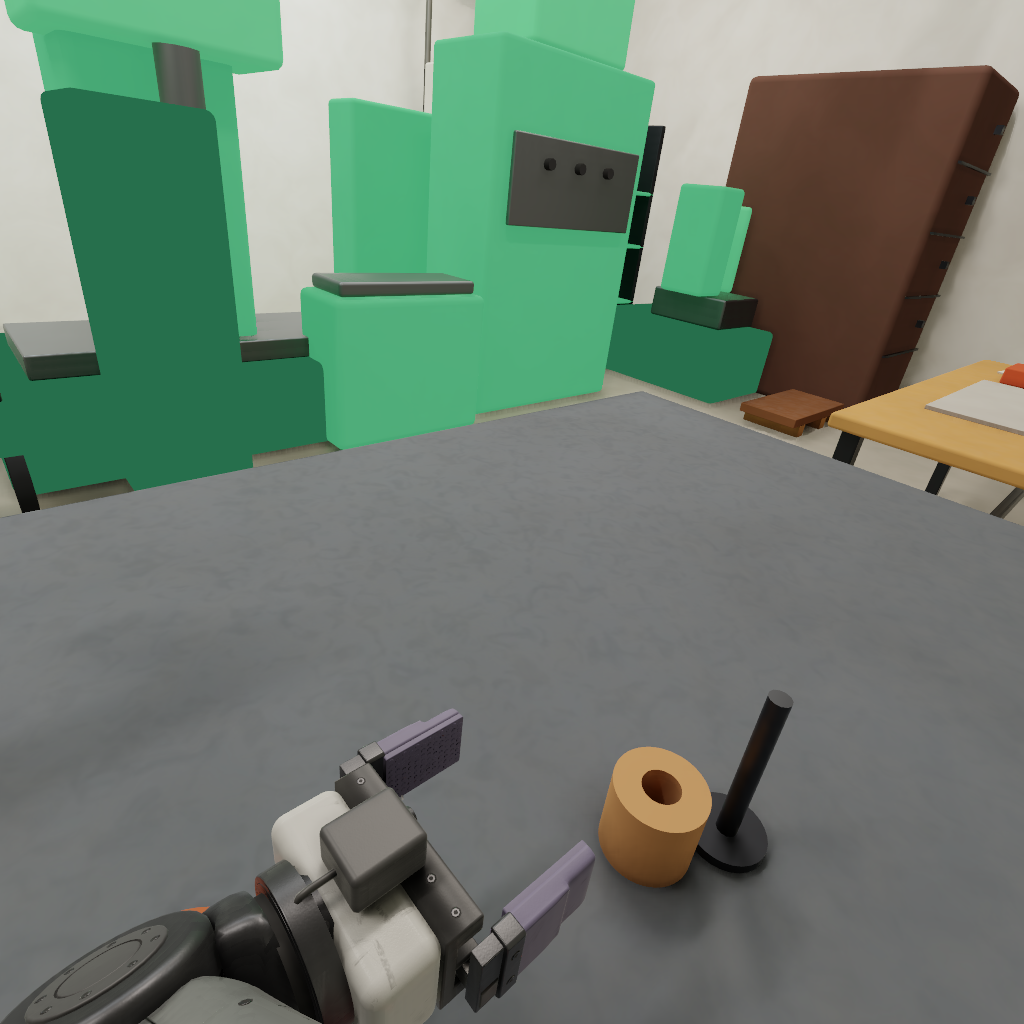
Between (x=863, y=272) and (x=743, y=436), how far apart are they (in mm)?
3800

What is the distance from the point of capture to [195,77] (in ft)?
7.222

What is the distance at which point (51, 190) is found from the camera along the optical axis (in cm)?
427.1

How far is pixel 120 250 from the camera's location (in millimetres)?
1965

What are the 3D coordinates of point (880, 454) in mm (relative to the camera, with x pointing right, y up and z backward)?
(2415, 377, -3941)

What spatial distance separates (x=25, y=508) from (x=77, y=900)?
7.398 feet

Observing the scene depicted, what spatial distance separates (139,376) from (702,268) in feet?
12.337

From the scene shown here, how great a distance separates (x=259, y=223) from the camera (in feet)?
17.217

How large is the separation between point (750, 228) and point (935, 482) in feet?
8.194

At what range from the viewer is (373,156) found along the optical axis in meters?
3.652

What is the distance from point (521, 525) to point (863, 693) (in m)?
0.450

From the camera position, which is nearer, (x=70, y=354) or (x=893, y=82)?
(x=70, y=354)

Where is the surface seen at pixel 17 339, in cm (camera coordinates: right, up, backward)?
(-204.4, 71.3, -248.5)

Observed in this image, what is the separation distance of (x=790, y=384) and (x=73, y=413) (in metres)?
4.633

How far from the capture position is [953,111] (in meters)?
3.636

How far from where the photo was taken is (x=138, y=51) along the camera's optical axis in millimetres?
2241

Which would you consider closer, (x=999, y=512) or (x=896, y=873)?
(x=896, y=873)

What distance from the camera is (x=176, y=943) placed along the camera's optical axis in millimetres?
219

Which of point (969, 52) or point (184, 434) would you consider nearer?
point (184, 434)

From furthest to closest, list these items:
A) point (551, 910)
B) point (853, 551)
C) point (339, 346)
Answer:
point (339, 346) → point (853, 551) → point (551, 910)

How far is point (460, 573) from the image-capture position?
2.389 ft

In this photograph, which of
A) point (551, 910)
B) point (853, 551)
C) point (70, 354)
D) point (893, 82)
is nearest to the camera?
point (551, 910)

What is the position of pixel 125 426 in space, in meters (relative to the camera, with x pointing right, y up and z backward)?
(-1.455, 0.322, -2.264)
